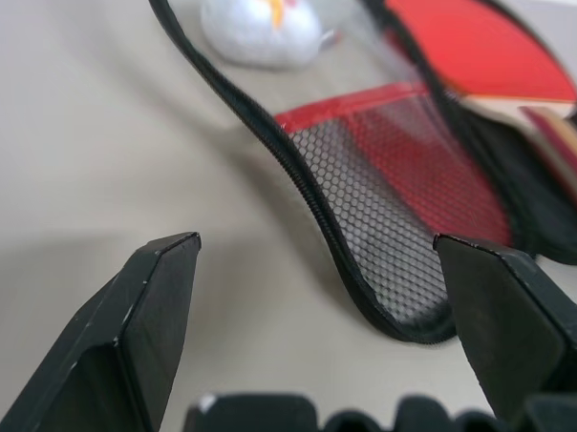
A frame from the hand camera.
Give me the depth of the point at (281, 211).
around 17 cm

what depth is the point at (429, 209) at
around 19 cm

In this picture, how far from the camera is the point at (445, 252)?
around 10 cm

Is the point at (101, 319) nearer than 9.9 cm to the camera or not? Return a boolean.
true

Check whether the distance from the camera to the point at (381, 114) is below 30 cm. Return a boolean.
true

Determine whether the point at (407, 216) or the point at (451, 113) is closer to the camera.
the point at (407, 216)

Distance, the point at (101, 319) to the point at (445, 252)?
around 8 cm

